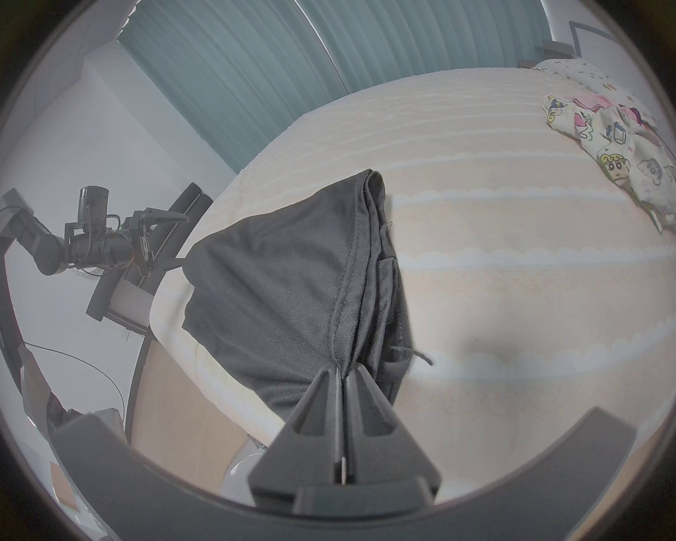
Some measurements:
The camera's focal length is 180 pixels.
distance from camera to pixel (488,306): 95 millimeters
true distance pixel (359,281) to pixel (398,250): 52 millimeters
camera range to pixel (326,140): 396 millimeters
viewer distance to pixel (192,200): 1541 millimeters
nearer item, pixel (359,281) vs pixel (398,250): pixel (359,281)
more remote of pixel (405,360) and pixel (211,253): pixel (211,253)
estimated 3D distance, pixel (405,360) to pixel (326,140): 488 millimeters
